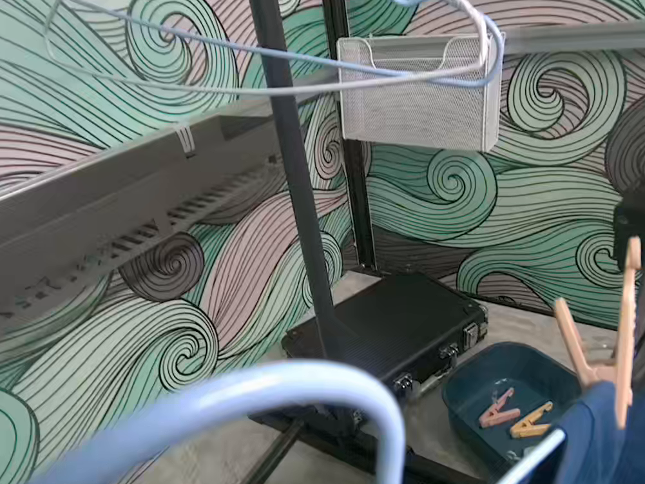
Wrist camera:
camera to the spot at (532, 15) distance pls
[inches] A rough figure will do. I'd say 27 in.
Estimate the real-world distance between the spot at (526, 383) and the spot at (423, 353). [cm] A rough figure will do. Roughly 16 cm in a straight line.
